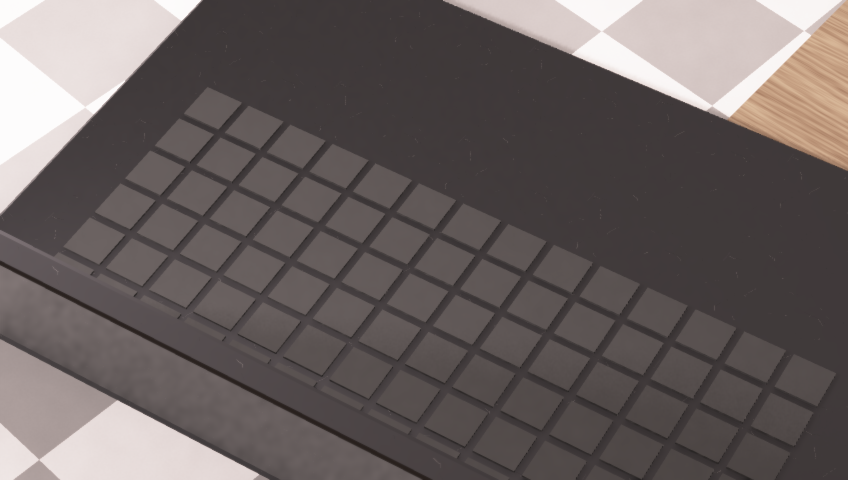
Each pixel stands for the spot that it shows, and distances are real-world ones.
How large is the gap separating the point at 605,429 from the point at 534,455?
0.086 feet

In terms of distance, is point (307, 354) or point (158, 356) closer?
point (158, 356)

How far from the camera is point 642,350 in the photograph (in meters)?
0.735

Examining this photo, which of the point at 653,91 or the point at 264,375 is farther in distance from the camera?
the point at 653,91

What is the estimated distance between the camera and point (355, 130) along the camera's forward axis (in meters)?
0.801

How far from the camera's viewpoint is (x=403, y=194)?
2.562 ft

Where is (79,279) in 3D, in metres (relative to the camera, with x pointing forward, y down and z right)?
(0.524, 0.010, -0.086)

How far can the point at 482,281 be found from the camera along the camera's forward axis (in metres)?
0.754

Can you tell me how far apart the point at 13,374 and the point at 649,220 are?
236mm

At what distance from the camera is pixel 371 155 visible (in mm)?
793

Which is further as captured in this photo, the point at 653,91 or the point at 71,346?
the point at 653,91

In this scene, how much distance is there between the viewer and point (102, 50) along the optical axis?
84.7 centimetres

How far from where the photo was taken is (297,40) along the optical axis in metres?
0.831

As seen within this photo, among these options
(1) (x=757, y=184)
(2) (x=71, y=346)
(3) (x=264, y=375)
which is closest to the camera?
(3) (x=264, y=375)

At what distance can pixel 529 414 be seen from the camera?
0.718m

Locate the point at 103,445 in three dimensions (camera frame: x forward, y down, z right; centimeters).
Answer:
(72.8, 7.1, -11.1)

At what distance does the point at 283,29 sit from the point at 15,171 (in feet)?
0.390

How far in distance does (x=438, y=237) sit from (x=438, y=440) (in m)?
0.088

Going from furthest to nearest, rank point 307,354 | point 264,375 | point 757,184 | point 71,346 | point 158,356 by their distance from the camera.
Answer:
point 757,184
point 307,354
point 71,346
point 158,356
point 264,375

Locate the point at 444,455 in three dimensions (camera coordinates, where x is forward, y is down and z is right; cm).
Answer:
(49.1, 5.0, 0.5)

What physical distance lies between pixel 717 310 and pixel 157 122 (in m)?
0.224

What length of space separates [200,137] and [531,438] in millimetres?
182

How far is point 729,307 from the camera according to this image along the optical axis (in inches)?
29.46
